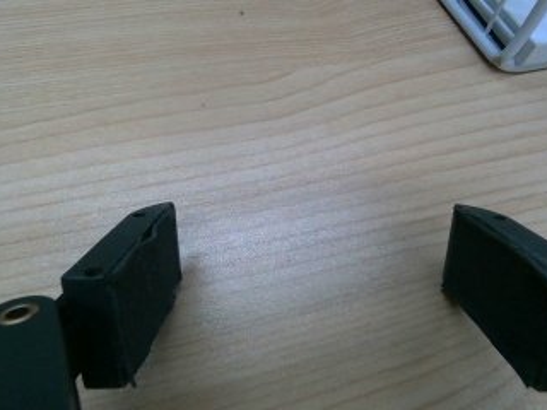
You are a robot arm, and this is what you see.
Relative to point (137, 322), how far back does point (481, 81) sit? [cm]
around 7.3 cm

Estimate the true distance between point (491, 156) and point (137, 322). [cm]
around 11.9 cm

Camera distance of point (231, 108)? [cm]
around 13.4 cm

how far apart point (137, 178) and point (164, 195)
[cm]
around 1.2 cm

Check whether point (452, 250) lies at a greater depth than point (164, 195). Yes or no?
no

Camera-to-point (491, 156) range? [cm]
around 12.4 cm

